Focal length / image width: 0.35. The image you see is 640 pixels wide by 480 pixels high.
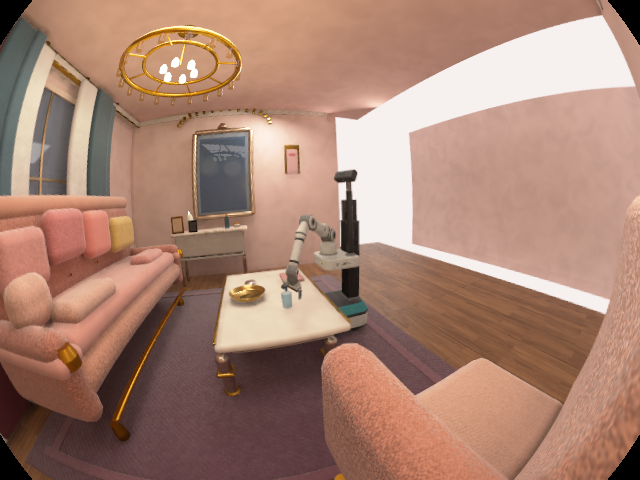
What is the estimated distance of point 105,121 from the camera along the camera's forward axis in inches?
66.97

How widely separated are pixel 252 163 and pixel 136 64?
2.47 meters

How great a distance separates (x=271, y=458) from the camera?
2.353 ft

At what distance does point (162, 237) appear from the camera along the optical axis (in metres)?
3.34

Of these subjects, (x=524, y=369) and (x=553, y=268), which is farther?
(x=553, y=268)

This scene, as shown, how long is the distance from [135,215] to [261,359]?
3.53m

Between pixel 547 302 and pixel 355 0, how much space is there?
384.8 centimetres

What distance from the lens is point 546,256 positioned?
2.31 m

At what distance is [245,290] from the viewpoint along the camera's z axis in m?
1.82

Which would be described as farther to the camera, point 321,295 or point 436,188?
point 436,188

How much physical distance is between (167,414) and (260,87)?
3807mm

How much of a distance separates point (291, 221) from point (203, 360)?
2957mm

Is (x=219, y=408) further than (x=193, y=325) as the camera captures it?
No

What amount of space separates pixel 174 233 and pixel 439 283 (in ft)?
13.02

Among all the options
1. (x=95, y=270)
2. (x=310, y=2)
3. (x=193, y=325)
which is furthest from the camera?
(x=193, y=325)

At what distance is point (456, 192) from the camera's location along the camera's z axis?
13.536 ft

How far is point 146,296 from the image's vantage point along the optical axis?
1.43 m

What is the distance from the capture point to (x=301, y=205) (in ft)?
13.46

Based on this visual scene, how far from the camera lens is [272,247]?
4043 millimetres

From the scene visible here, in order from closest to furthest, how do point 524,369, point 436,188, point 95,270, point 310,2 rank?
point 524,369 < point 310,2 < point 95,270 < point 436,188

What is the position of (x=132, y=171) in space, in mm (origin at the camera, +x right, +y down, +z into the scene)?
(-3379, -1234, 2947)

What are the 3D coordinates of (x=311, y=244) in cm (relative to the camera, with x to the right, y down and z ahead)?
(-16.1, 8.5, 428.0)

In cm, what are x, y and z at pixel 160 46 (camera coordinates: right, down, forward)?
(-120.7, -146.4, 93.9)
